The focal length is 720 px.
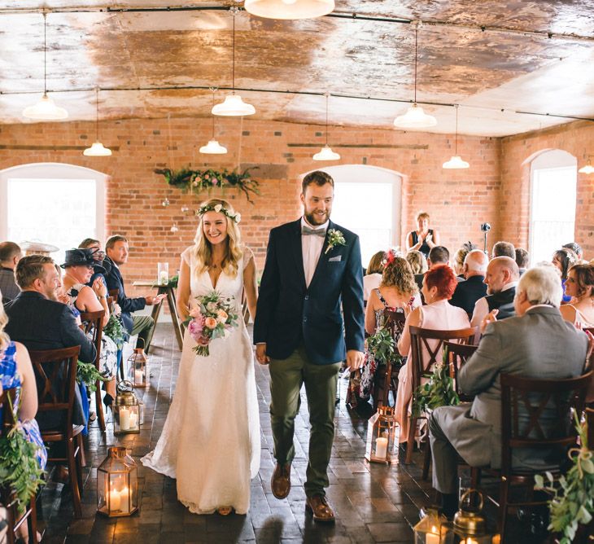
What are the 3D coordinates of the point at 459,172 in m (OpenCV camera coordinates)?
(2.81, -1.72, 12.52)

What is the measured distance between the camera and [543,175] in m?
11.6

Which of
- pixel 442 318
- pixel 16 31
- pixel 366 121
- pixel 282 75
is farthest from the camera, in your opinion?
pixel 366 121

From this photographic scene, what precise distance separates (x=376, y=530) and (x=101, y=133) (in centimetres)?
945

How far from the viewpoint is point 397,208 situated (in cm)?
1260

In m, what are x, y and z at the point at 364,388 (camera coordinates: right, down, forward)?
(0.55, 0.94, 5.86)

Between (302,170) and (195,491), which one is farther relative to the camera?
(302,170)

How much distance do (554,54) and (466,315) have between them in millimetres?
3145

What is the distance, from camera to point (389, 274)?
5.42 m

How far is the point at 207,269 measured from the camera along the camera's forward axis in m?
4.12

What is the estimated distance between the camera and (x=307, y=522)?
3.79m

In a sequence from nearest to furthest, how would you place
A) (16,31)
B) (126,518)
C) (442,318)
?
(126,518)
(442,318)
(16,31)

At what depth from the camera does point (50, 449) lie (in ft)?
13.6

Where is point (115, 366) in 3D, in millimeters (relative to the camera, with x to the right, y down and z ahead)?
(-1597, 836, 6387)

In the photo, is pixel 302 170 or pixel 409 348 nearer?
pixel 409 348

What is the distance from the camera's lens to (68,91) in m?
9.19

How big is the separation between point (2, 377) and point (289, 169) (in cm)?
951

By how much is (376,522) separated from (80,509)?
5.13 feet

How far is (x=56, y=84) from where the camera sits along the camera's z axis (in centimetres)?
869

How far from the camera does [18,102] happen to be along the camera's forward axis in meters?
9.71

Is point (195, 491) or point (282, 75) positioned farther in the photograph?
point (282, 75)

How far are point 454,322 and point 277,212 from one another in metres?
7.60

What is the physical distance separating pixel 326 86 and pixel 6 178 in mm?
6013
